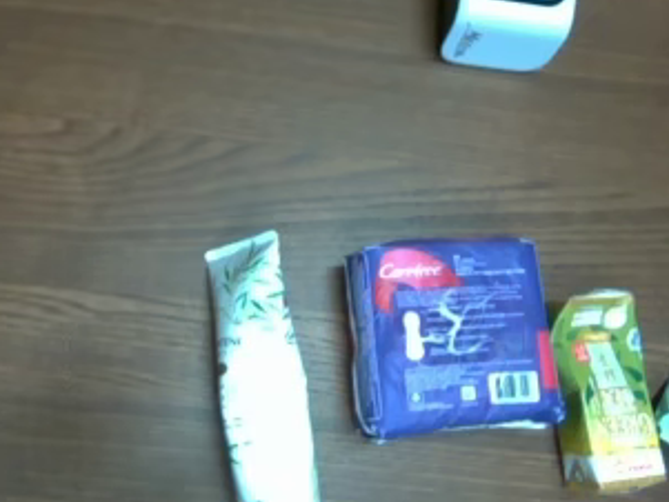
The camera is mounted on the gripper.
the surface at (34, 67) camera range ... 51.2 centimetres.
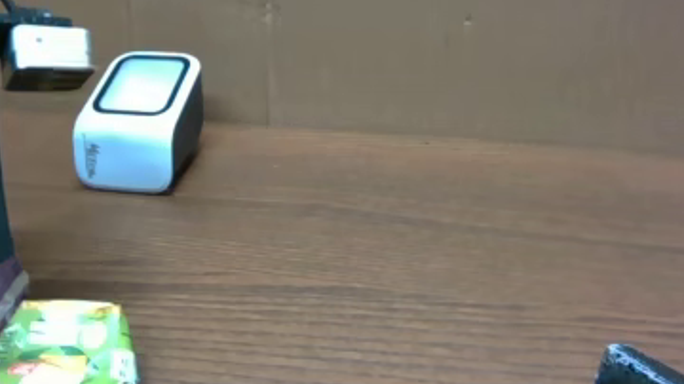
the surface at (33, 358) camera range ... 30.0 centimetres.
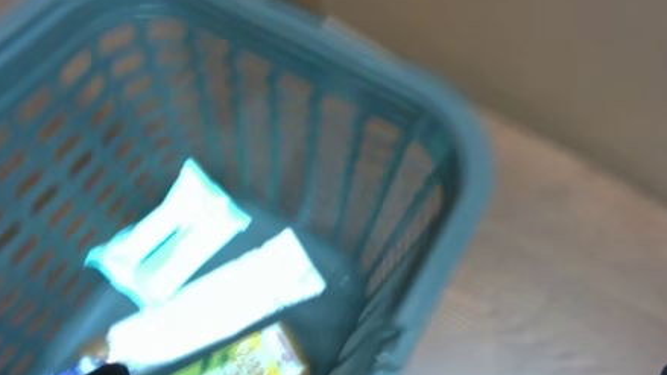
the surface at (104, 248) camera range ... 43.6 centimetres.
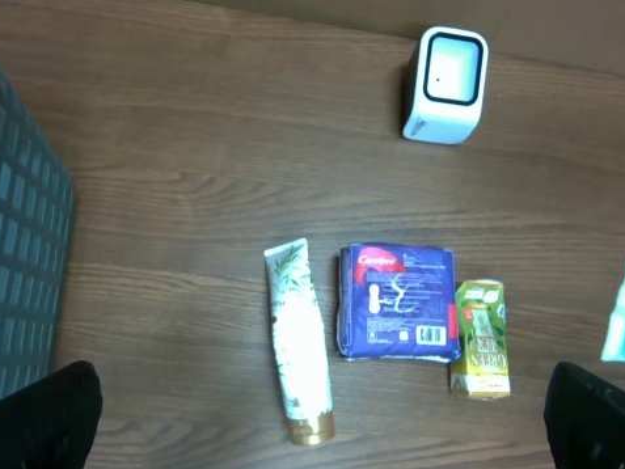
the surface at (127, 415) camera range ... 44.7 centimetres.
